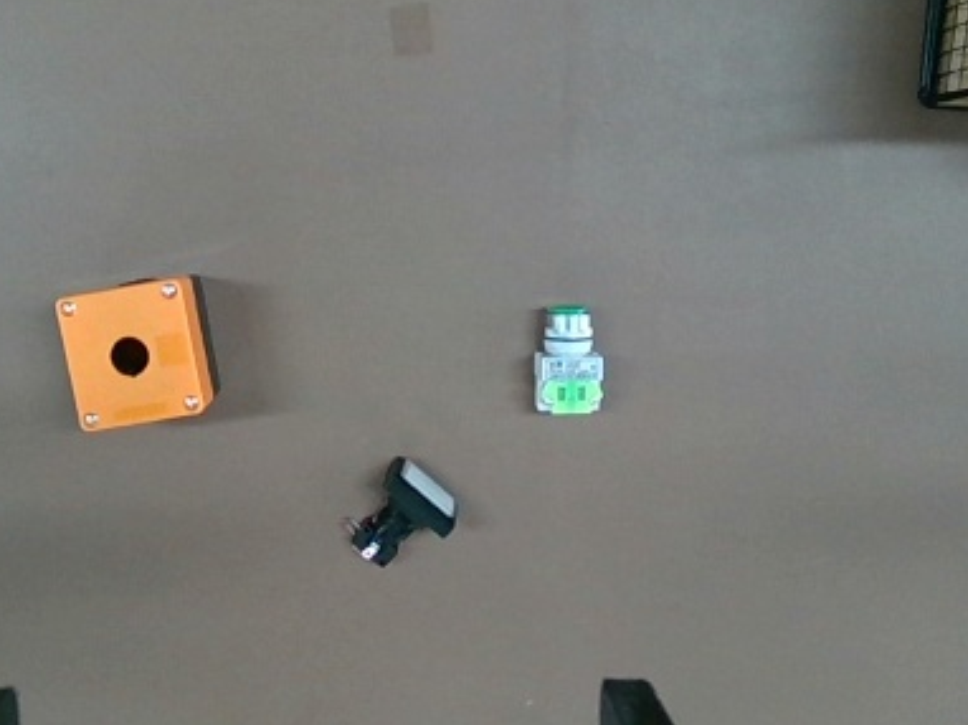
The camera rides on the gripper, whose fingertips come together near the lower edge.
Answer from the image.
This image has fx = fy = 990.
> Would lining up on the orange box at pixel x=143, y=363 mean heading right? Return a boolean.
False
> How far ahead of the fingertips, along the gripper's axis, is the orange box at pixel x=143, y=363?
15.4in
